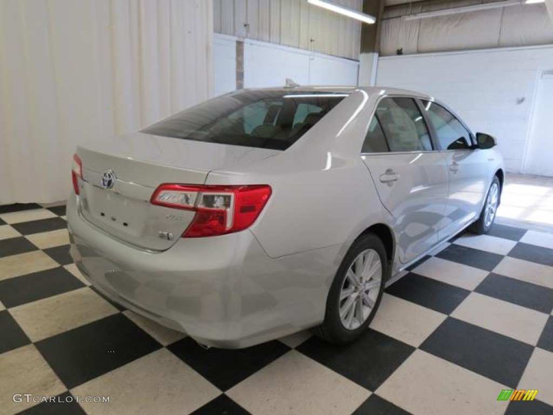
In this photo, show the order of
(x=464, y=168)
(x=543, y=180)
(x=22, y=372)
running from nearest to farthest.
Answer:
(x=22, y=372)
(x=464, y=168)
(x=543, y=180)

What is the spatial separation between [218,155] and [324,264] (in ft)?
1.72

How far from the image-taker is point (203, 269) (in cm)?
116

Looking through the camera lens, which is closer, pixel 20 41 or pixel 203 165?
pixel 203 165

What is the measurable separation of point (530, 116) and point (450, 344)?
693 cm

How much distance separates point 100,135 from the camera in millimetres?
3980

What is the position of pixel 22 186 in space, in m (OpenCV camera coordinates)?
(-2.27, -0.19, 3.60)

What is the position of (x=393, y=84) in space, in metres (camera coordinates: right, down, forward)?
(2.55, -2.68, 8.73)

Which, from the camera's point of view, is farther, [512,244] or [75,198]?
[512,244]

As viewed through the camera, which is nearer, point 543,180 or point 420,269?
point 420,269

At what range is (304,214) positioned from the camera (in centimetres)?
132

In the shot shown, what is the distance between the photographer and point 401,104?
2066 mm

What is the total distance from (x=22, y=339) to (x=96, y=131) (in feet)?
8.81

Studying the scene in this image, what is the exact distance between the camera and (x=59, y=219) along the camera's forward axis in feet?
11.0

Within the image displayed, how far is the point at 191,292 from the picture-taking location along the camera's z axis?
1.18 meters

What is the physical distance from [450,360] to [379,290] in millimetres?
395

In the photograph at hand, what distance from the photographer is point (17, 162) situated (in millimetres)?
3543

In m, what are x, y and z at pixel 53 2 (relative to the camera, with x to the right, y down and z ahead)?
(-1.91, -1.76, 3.45)

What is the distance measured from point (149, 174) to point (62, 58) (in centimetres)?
304

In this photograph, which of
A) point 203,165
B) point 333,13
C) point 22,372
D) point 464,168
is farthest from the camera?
point 333,13

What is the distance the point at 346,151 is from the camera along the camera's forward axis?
1554 mm

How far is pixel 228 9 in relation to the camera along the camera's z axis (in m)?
6.26

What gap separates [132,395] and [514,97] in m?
8.03
